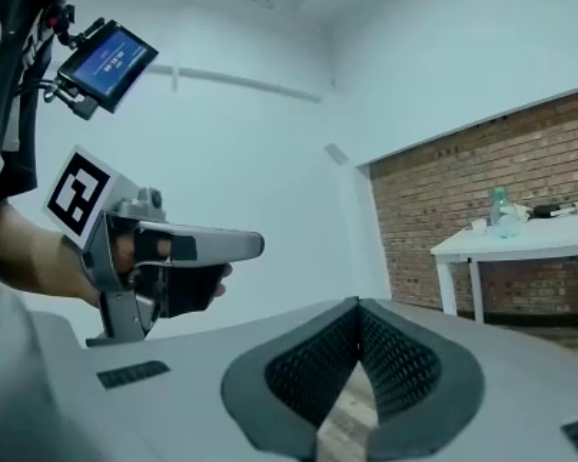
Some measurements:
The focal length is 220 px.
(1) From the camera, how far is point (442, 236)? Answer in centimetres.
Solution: roughly 135 cm
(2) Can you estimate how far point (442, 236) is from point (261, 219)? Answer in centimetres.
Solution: roughly 137 cm
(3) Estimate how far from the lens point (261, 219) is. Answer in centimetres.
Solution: roughly 162 cm
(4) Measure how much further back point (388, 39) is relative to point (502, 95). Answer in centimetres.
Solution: roughly 55 cm
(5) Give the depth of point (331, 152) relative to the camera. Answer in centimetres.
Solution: roughly 187 cm
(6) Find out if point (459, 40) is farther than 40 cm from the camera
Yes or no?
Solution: yes
